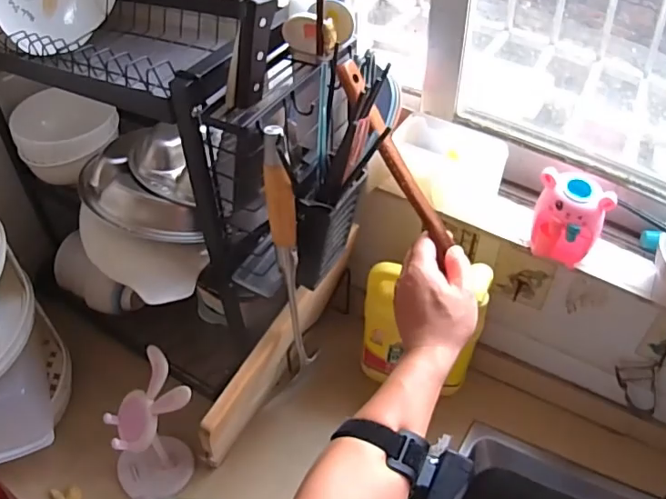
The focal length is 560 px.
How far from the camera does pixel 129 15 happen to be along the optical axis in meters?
0.622

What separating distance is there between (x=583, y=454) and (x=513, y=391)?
14.2 centimetres

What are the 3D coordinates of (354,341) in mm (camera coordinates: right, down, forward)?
(32, 138, 831)

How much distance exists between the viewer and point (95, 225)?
0.618m

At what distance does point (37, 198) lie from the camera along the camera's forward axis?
787 mm

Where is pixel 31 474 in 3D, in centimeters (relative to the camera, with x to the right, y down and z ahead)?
(-43.0, 32.3, 67.0)

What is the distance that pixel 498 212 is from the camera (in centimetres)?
65.9

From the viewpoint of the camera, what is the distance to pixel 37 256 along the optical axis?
83.7 centimetres

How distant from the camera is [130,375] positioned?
813 millimetres

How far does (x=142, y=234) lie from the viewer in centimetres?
58.4

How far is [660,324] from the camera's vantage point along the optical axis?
59.4cm

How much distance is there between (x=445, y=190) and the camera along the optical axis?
677 millimetres

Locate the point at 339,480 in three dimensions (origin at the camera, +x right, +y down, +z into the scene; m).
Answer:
(0.005, 0.167, 0.381)
